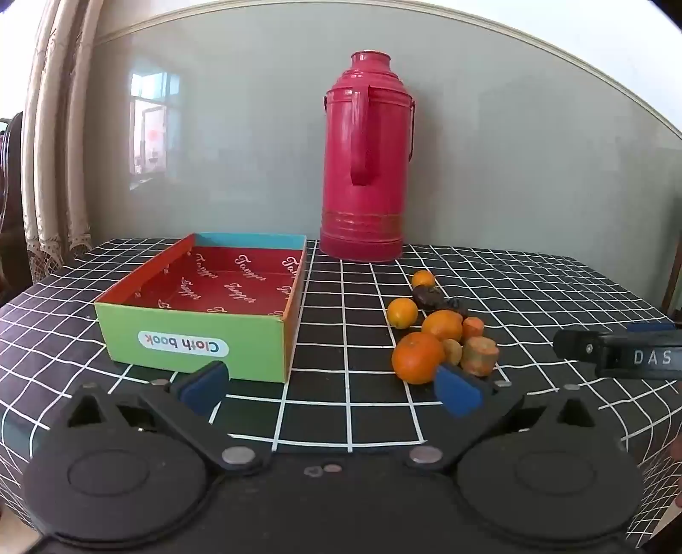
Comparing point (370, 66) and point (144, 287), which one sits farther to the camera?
point (370, 66)

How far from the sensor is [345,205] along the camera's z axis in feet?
1.659

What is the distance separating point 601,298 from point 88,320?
777mm

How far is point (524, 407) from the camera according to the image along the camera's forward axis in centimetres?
7.7

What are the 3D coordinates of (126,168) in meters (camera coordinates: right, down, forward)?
(-0.489, -0.283, 0.600)

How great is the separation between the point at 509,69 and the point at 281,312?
72.3cm

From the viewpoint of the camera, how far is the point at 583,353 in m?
0.146

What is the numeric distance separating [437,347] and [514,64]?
71.6 centimetres

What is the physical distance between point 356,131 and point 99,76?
707mm

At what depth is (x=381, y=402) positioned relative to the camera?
224 mm

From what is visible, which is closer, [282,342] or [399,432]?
[399,432]

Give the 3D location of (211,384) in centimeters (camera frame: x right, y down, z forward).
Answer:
(-4.7, 3.7, 11.2)

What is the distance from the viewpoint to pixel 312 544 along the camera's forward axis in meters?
0.037

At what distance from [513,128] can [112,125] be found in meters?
0.947

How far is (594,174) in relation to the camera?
59.6cm

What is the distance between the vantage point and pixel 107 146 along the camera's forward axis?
57.4 cm

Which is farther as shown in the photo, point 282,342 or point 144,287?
point 144,287

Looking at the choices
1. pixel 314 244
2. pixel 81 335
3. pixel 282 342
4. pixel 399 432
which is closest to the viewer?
pixel 399 432

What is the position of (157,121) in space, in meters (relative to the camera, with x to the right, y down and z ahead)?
(-0.397, -0.376, 0.565)

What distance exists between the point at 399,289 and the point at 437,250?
0.779ft

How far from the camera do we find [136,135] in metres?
0.572

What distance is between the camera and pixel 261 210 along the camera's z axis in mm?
646

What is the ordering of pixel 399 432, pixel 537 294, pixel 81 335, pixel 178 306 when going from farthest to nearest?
pixel 537 294 > pixel 178 306 > pixel 81 335 > pixel 399 432
